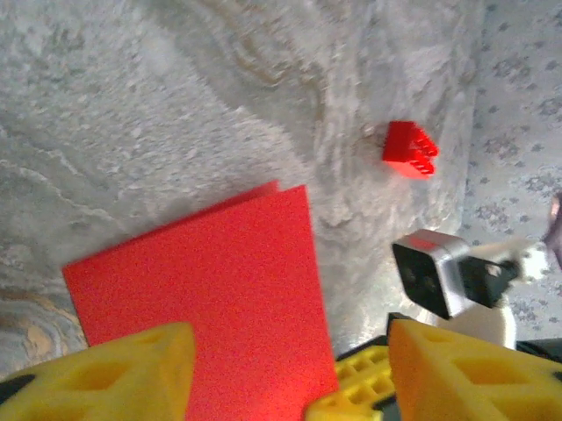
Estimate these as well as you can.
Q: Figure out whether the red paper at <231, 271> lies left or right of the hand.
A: Left
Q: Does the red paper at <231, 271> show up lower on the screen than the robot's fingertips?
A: No
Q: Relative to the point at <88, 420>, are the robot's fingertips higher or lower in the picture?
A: Higher
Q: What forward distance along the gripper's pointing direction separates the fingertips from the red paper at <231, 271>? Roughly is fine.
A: Around 0.04 m
